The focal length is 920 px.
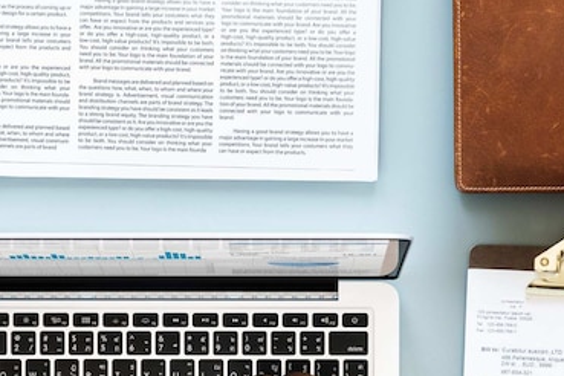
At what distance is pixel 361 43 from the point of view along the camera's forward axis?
34.9 inches

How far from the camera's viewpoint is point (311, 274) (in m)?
0.83

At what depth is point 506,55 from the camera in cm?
86

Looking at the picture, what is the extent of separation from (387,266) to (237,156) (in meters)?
0.17

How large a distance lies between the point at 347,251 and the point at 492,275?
17cm

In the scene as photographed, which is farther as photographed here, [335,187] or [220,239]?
[335,187]

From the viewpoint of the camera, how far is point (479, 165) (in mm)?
861

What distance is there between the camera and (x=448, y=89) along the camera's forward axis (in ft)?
2.94

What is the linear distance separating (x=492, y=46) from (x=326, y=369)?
1.07ft

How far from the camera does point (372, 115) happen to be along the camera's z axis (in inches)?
34.9

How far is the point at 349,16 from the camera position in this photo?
0.88m

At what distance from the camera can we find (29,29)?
0.86 m

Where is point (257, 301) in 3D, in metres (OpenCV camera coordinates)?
(-0.02, 0.10, 0.82)

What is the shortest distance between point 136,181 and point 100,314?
0.44 feet

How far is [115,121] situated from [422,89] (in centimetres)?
29

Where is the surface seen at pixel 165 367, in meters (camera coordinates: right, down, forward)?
(-0.10, 0.16, 0.81)

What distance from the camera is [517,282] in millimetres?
881

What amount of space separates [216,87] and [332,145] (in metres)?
0.12

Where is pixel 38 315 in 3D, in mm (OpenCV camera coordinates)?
(-217, 114, 804)
